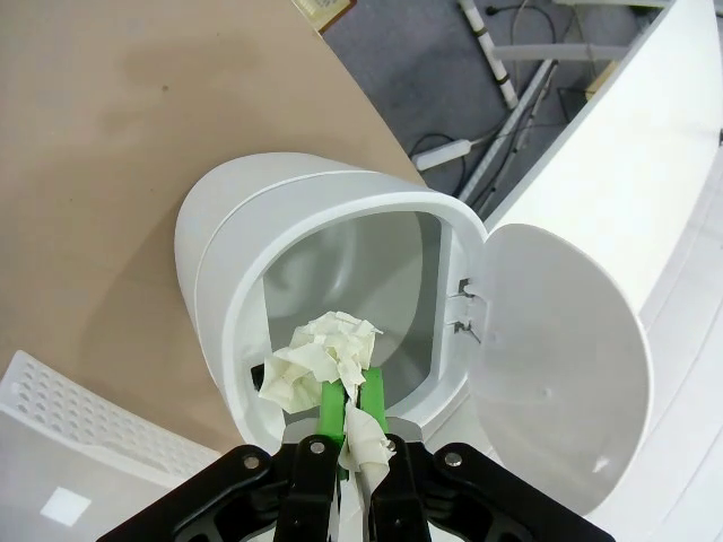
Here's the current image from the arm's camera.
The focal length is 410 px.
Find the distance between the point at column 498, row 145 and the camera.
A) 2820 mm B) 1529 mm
B
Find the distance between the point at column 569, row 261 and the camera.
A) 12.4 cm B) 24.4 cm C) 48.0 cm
A
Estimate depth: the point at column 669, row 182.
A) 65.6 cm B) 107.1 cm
A
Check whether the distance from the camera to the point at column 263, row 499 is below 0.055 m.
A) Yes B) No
B
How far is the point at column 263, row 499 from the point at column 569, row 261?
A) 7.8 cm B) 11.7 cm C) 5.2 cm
B
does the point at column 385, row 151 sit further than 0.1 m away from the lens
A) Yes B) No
A
